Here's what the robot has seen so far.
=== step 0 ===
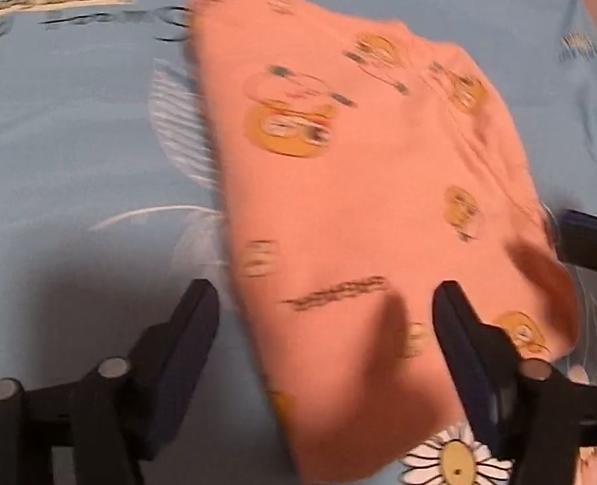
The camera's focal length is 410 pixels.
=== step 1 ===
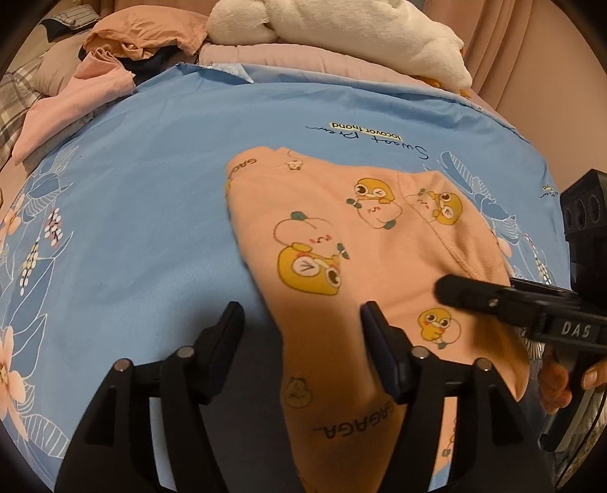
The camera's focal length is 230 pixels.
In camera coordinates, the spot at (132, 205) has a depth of 15 centimetres.
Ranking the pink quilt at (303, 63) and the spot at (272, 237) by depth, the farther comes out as the pink quilt at (303, 63).
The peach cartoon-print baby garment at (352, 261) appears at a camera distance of 12 centimetres.
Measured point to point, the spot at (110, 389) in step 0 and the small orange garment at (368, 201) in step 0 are 12 centimetres apart.
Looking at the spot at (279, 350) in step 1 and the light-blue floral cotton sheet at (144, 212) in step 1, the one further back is the light-blue floral cotton sheet at (144, 212) in step 1.
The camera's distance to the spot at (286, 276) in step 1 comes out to 10 centimetres.
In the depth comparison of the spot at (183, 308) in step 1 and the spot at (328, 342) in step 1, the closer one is the spot at (328, 342) in step 1.
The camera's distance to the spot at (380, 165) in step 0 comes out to 17 centimetres.
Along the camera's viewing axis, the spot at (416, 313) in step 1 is 12 centimetres out.
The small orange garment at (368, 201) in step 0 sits 16 centimetres from the camera.
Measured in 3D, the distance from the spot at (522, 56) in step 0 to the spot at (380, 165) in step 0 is 30 centimetres.
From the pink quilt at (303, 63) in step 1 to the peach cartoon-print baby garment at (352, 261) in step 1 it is 37 centimetres.
